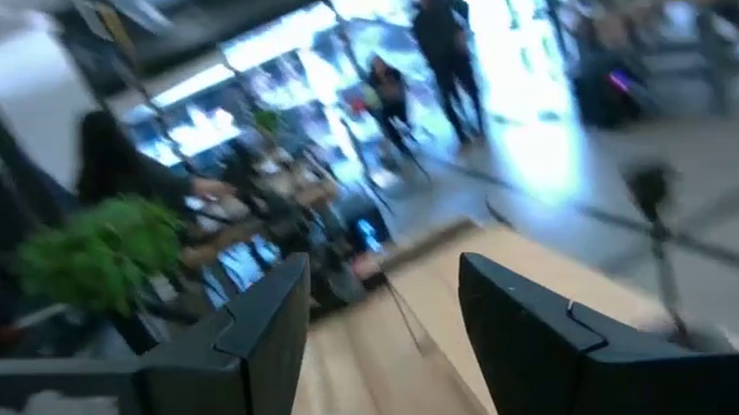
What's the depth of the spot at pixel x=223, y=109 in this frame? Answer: 2.8 m
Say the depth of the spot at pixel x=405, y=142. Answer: 3.8 m
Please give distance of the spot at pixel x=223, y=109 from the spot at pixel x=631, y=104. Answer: 3.1 m
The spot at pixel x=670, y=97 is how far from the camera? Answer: 3.2 m
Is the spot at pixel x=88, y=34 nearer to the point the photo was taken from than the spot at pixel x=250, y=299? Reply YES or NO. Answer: NO
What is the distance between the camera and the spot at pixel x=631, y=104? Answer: 3.2 m
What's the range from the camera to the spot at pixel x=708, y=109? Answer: 3.0 m
